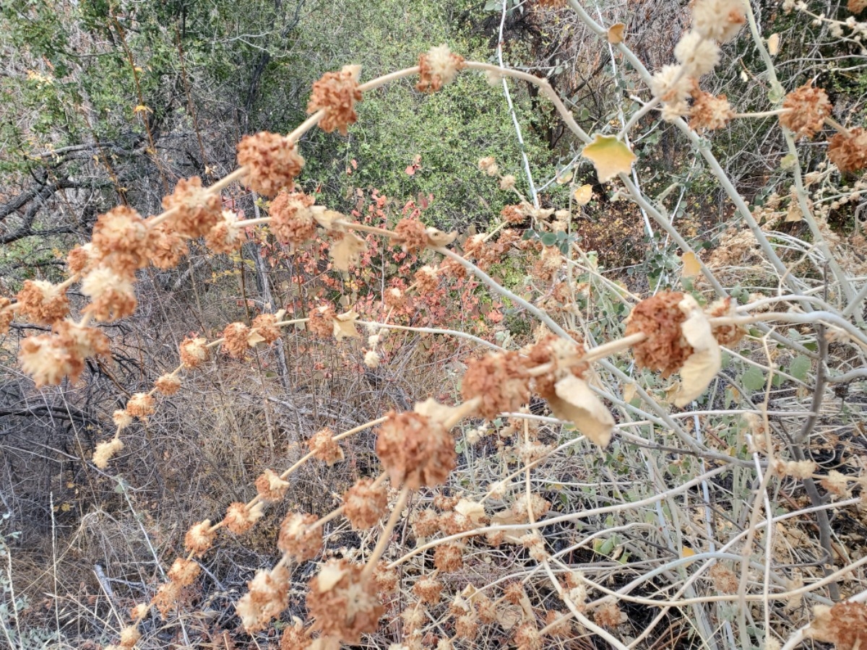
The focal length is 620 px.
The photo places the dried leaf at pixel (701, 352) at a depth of 17.9 cm.
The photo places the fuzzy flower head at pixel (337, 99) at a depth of 21.9 cm.
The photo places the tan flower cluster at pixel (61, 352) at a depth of 18.2 cm.
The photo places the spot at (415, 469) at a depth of 16.2 cm.
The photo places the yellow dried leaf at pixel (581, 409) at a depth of 17.1 cm.
